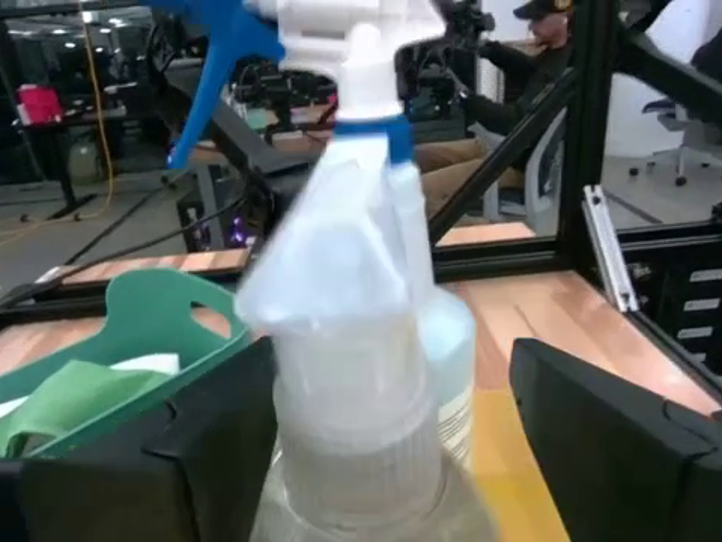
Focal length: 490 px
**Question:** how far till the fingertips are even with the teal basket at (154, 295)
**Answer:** 0.288 meters.

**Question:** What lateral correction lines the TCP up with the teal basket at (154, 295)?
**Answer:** Left by 0.187 meters.

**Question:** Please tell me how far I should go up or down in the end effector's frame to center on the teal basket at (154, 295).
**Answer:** Down by 0.103 meters.

